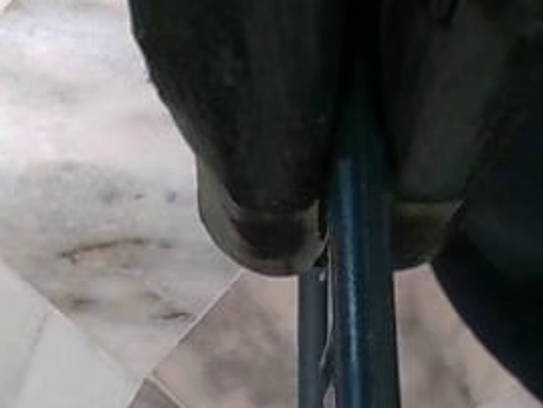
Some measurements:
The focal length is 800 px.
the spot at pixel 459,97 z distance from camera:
6.5 cm.
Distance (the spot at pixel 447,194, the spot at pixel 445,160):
0.5 cm.
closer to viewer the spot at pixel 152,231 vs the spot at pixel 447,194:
The spot at pixel 447,194.
